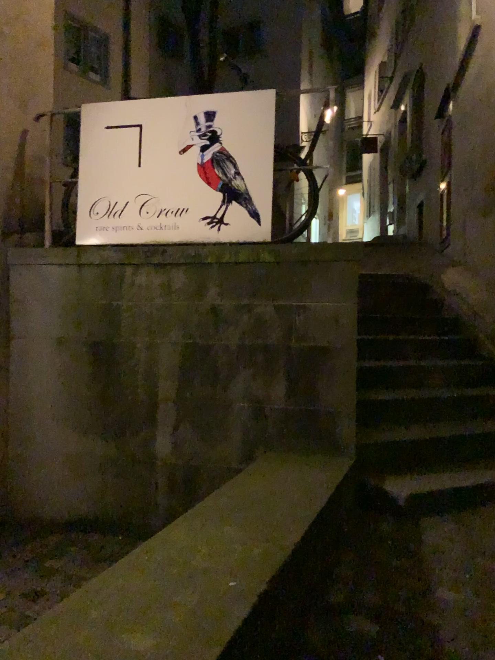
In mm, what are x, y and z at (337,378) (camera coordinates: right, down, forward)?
(506, 312, 3027)

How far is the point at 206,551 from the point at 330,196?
213 cm

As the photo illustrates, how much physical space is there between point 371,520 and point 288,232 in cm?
168

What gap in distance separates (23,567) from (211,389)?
134 cm

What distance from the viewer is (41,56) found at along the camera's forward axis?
364 centimetres

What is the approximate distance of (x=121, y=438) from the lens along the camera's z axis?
10.9 ft

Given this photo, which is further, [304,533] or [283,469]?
[283,469]

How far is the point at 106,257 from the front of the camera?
334cm

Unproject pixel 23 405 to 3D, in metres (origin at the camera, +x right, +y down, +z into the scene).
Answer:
(-1.42, 0.52, 3.48)

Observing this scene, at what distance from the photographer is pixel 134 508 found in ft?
10.8

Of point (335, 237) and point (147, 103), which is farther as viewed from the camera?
point (147, 103)

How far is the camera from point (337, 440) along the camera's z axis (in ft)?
9.88

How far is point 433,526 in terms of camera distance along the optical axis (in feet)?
8.72

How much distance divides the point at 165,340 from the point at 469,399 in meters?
2.19

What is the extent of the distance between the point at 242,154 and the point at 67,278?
1.32 meters

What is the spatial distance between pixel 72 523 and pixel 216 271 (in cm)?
179

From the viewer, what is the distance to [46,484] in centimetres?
344

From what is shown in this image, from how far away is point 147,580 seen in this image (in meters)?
1.54

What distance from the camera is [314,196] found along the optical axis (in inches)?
128

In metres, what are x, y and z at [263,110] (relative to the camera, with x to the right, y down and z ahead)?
(0.10, -1.25, 3.21)

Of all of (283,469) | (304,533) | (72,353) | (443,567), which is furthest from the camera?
(72,353)

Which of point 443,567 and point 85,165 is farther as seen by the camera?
point 85,165

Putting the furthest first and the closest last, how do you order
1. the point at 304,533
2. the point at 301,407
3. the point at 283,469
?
the point at 301,407, the point at 283,469, the point at 304,533
